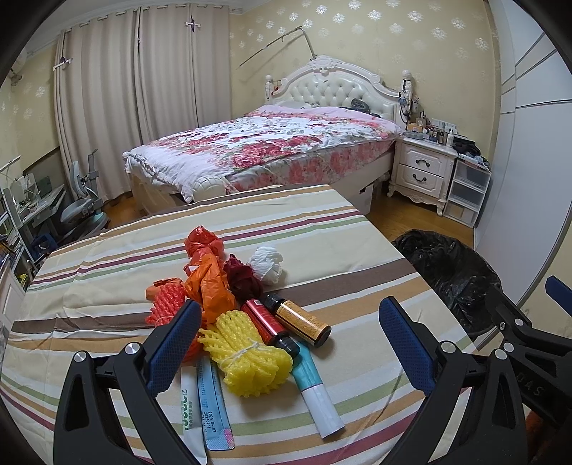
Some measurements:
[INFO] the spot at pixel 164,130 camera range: 86.7 in
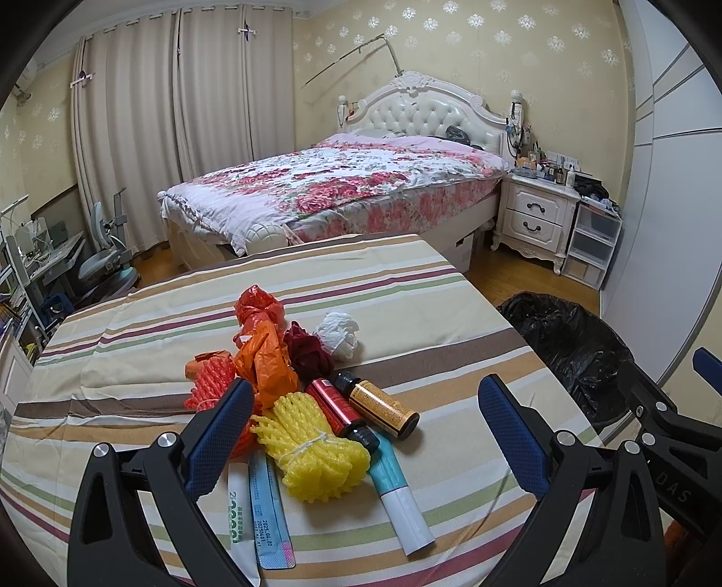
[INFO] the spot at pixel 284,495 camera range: 5.9 in
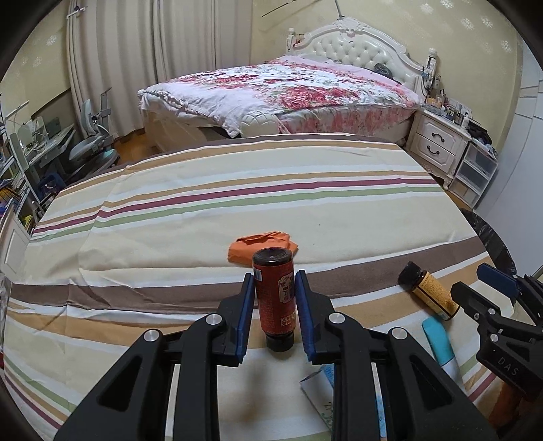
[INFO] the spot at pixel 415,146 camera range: 54.7 in
